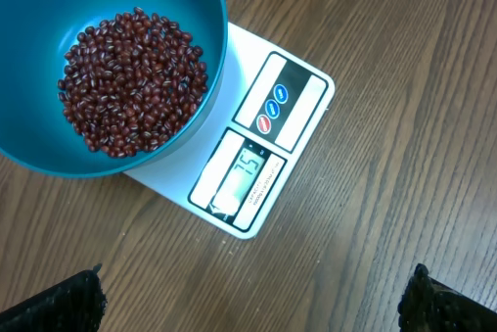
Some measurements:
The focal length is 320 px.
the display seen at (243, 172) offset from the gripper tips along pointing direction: 160 millimeters
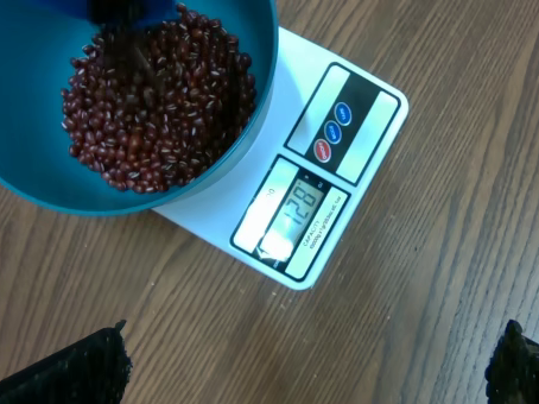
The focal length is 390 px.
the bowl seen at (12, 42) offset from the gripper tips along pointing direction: 164 millimeters
